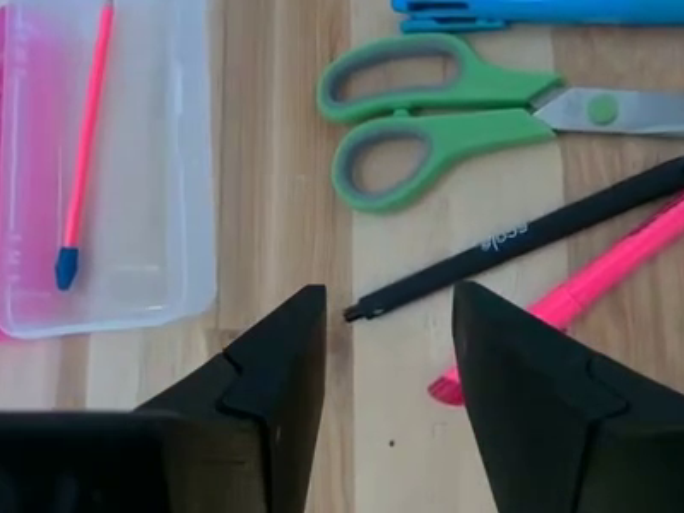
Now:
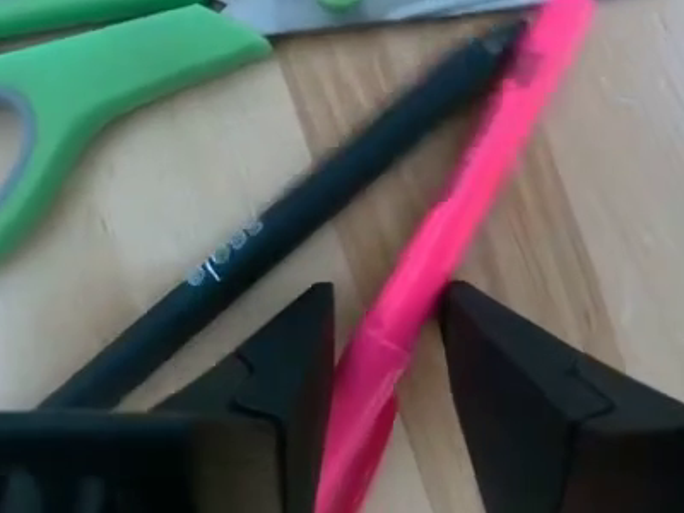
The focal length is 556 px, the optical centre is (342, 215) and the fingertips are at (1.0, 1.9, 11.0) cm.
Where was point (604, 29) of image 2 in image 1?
out of view
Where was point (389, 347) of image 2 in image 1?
[571, 301]
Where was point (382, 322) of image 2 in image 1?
[574, 294]
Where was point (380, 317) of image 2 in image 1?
[574, 292]
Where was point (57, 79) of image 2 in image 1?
[446, 132]
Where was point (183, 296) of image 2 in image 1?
[476, 253]
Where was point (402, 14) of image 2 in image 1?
[637, 131]
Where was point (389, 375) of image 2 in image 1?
[567, 313]
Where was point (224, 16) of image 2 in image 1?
[533, 116]
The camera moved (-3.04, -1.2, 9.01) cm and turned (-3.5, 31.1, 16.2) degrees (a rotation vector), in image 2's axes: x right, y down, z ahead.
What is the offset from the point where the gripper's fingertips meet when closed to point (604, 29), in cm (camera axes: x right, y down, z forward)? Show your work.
In image 1: out of view, so can't triangulate
Estimated depth ≈ 10.2 cm
Right of the camera = (x − centre x) × depth ÷ focal length = (604 − 342) × 10.2 ÷ 556 = 4.8 cm
Down from the camera = (y − centre y) × depth ÷ focal length = (29 − 215) × 10.2 ÷ 556 = -3.4 cm
Offset = (right, down, depth) − fingertips = (4.8, -3.4, 10.2) − (1.0, 1.9, 11.0) = (3.8, -5.3, -0.8) cm
If I closed now, would that point be between the fingertips? no
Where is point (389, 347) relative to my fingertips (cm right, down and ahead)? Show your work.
In image 1: (571, 301)
Lens distortion: small
With the camera's turn undone = (571, 301) rotated by (3.5, -31.1, -16.2) degrees = (269, 240)
Parallax in x = 269 − 389 = -120 px
Pixels from centre = 269 − 342 = -73 px
Depth = (focal length × move right − pixels from centre × move ahead) ÷ parallax = (556 × (-3.04) − (-73) × 9.01) ÷ (-120) = (-1690.24 − (-657.73)) ÷ (-120) = -1032.51 ÷ (-120) = 8.6 cm
Right of the camera = (x − centre x) × depth ÷ focal length = (389 − 342) × 8.6 ÷ 556 = 0.7 cm
Down from the camera = (y − centre y) × depth ÷ focal length = (347 − 215) × 8.6 ÷ 556 = 2.0 cm
Offset = (right, down, depth) − fingertips = (0.7, 2.0, 8.6) − (1.0, 1.9, 11.0) = (-0.3, 0.1, -2.4) cm
If I closed now, would that point be between the fingertips? yes
